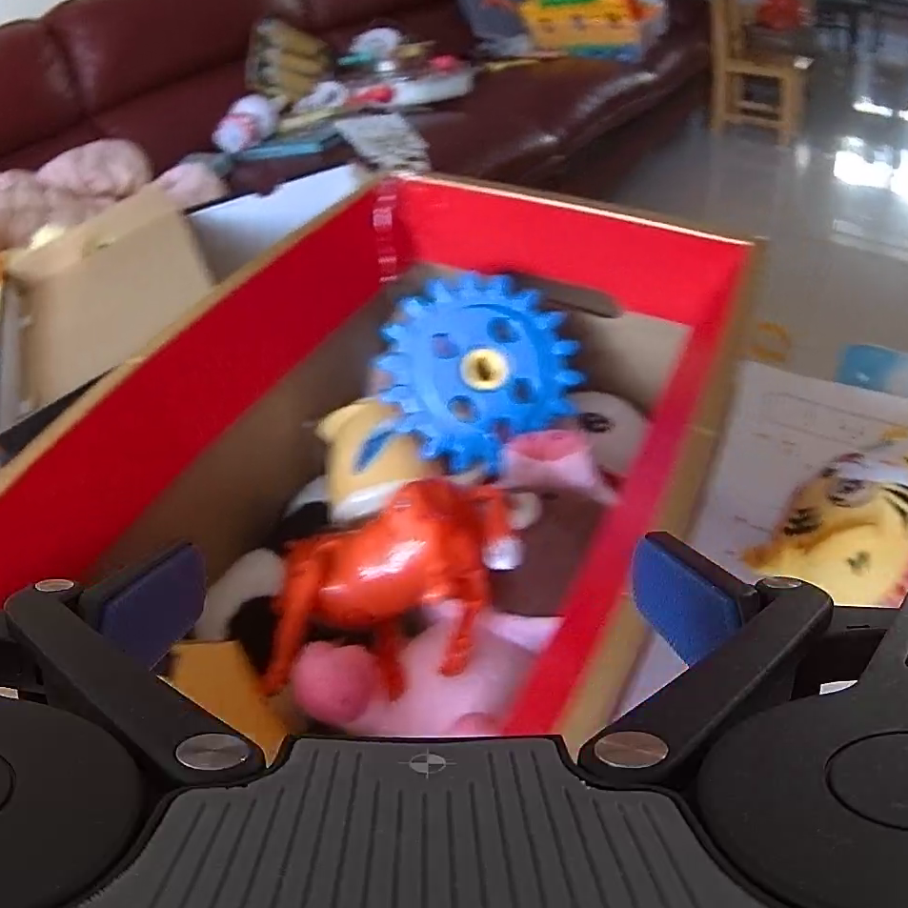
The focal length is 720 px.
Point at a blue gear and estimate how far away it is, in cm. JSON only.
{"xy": [479, 365], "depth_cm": 43.6}
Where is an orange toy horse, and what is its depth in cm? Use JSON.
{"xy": [416, 554], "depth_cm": 30.7}
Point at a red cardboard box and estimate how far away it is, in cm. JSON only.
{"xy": [193, 442], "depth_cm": 38.7}
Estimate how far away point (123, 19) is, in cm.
133.6
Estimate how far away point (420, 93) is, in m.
1.578
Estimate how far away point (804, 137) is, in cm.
252.3
